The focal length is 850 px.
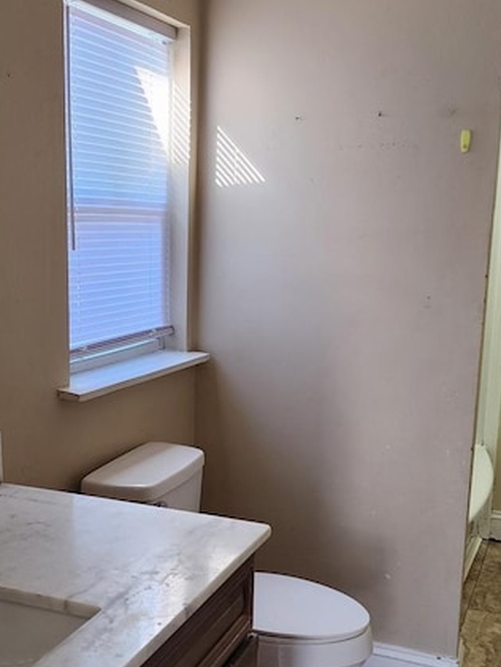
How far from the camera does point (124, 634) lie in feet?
3.51

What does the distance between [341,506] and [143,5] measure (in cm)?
159

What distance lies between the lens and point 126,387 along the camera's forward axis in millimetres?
2300

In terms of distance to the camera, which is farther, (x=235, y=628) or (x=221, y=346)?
(x=221, y=346)

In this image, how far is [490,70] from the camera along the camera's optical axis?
2.46 metres

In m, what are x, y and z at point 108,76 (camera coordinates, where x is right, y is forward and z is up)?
(-0.38, 2.31, 0.68)

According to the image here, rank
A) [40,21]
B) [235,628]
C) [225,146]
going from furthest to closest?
1. [225,146]
2. [40,21]
3. [235,628]

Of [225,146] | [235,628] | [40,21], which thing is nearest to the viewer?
[235,628]

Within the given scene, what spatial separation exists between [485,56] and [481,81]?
0.07 m

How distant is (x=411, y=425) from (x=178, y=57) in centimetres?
132

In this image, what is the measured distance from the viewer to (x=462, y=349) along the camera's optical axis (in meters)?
2.54

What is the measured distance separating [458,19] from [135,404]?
54.4 inches

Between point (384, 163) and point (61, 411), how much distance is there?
47.4 inches

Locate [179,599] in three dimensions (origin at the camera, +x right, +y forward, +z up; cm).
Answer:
(-10, 118, -38)

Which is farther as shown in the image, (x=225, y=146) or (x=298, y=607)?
(x=225, y=146)

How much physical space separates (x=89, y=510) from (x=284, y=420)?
131 centimetres

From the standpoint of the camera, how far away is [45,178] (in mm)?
1971

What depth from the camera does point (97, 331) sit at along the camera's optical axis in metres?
2.33

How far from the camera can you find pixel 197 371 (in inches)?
112

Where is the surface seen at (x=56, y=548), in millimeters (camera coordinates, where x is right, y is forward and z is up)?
(-317, 1346, -353)

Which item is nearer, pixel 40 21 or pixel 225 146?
pixel 40 21

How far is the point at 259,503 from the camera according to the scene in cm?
283

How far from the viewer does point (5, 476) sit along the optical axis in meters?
1.86
